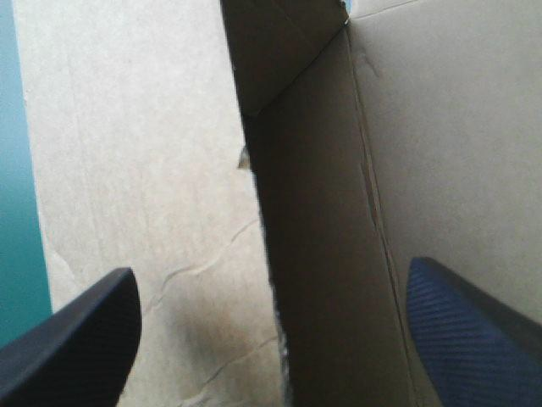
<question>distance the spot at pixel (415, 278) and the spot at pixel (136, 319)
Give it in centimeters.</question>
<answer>7.7 cm</answer>
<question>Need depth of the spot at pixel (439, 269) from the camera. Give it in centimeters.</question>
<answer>10.6 cm</answer>
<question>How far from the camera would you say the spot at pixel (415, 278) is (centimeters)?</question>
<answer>11.2 cm</answer>
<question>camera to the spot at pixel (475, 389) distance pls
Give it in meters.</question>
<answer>0.085 m</answer>
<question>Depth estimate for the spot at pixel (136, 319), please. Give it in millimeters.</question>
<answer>117 mm</answer>
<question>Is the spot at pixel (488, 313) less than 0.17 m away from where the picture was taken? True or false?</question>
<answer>True</answer>
